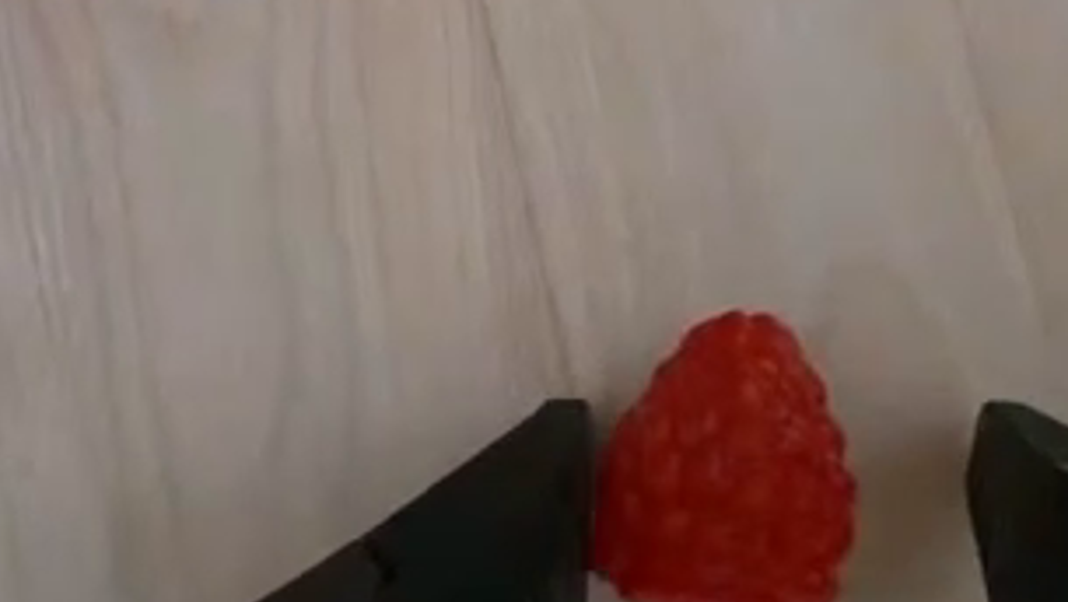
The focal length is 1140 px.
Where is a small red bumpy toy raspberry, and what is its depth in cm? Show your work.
Location: (726, 481)
Opposite edges: (605, 456), (852, 483)
Size in pixels = √((852 − 605)² + (483 − 456)²) = 248 px
Physical size ≈ 2.0 cm
Distance from the camera = focal length × physical size ÷ size in pixels = 1140 × 2.0 ÷ 248 = 9.2 cm
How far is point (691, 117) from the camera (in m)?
0.097
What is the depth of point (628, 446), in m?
0.090
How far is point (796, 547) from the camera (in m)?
0.089
